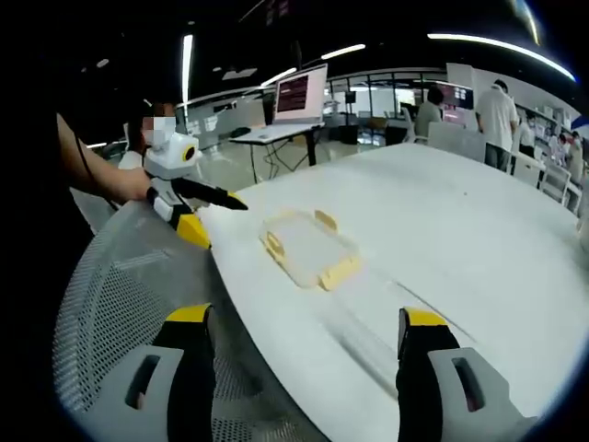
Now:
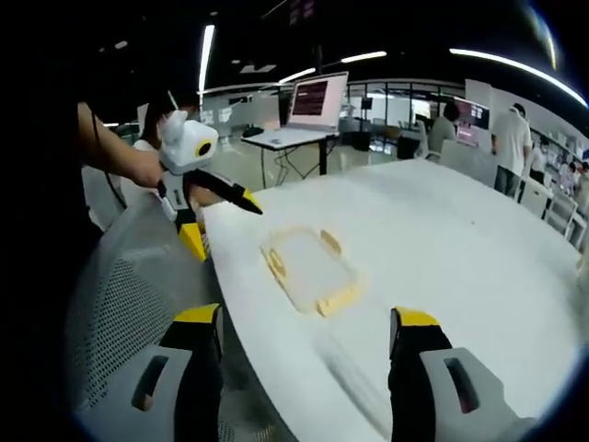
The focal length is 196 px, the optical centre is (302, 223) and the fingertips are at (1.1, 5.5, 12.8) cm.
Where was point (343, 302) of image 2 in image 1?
[344, 273]
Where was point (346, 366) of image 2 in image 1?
[358, 338]
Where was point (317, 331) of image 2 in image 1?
[321, 305]
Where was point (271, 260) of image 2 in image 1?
[269, 242]
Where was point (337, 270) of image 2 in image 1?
[334, 246]
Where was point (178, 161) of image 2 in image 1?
[166, 165]
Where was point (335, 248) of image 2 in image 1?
[331, 225]
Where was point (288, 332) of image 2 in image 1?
[292, 309]
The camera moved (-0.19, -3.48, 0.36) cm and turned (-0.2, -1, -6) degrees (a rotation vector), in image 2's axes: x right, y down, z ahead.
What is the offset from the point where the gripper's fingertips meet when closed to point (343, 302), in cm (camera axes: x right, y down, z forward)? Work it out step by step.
Same point in image 1: (344, 273)
Lens distortion: too large to triangulate
Depth by eye ≈ 24.8 cm
Right of the camera ≈ 5.6 cm
Down from the camera ≈ 10.7 cm
Offset = (right, down, depth) - fingertips = (5.6, 10.7, 24.8) - (1.1, 5.5, 12.8) = (4.5, 5.2, 12.0) cm
Between the fingers? no
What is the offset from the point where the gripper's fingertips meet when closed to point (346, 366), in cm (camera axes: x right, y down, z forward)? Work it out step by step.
Same point in image 1: (358, 338)
Lens distortion: too large to triangulate
Depth by eye ≈ 17.3 cm
Right of the camera ≈ 5.0 cm
Down from the camera ≈ 16.0 cm
Offset = (right, down, depth) - fingertips = (5.0, 16.0, 17.3) - (1.1, 5.5, 12.8) = (3.9, 10.5, 4.5) cm
Between the fingers? no
